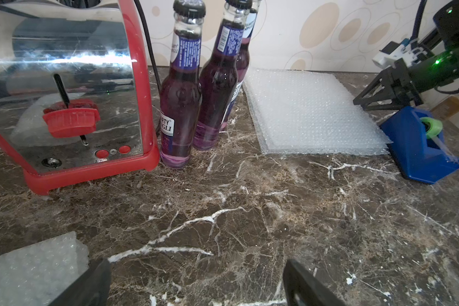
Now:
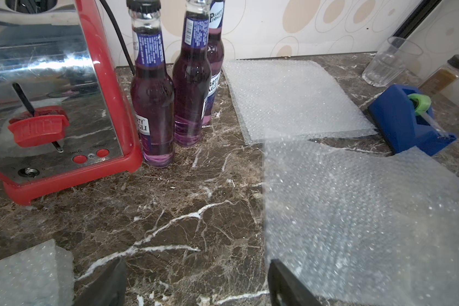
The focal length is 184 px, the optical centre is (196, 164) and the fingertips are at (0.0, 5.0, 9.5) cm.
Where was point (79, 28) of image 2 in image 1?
[122, 26]
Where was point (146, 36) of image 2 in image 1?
[187, 40]
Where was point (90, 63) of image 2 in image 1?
[129, 61]
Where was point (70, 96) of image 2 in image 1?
[104, 91]
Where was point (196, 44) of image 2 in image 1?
[228, 52]
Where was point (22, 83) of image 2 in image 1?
[62, 75]
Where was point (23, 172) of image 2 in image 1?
[46, 162]
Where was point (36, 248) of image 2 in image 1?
[57, 239]
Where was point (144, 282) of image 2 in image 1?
[157, 282]
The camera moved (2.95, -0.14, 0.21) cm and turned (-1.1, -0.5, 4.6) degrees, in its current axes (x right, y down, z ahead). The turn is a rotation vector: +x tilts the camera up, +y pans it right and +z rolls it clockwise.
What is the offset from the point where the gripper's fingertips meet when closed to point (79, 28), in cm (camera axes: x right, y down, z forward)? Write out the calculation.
Same point in image 1: (122, 26)
Lens distortion: small
With the camera's turn undone = (122, 26) rotated by (1.1, 0.5, -4.6) degrees = (112, 27)
Parallax in x = 112 - 79 = 33 px
Pixels from centre = 112 - 196 = -84 px
Depth = (focal length × move right - pixels from centre × move ahead) / parallax = (184 × 2.95 - (-84) × 0.21) / 33 = (542.8 - (-17.64)) / 33 = 560.44 / 33 = 17.0 cm
Right of the camera ≈ -10.9 cm
Down from the camera ≈ -11.8 cm
From the fingertips = (right, down, depth) - fingertips = (-10.9, -11.8, 17.0) - (0.0, 5.0, 9.5) = (-10.9, -16.8, 7.5) cm
Between the fingers? no
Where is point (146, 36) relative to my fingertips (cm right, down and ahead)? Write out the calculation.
Same point in image 1: (187, 40)
Lens distortion: small
With the camera's turn undone = (187, 40) rotated by (1.1, 0.5, -4.6) degrees = (178, 36)
Parallax in x = 178 - 146 = 32 px
Pixels from centre = 178 - 196 = -18 px
Depth = (focal length × move right - pixels from centre × move ahead) / parallax = (184 × 2.95 - (-18) × 0.21) / 32 = (542.8 - (-3.78)) / 32 = 546.58 / 32 = 17.1 cm
Right of the camera ≈ -4.7 cm
Down from the camera ≈ -11.2 cm
From the fingertips = (right, down, depth) - fingertips = (-4.7, -11.2, 17.1) - (0.0, 5.0, 9.5) = (-4.7, -16.2, 7.6) cm
Between the fingers? no
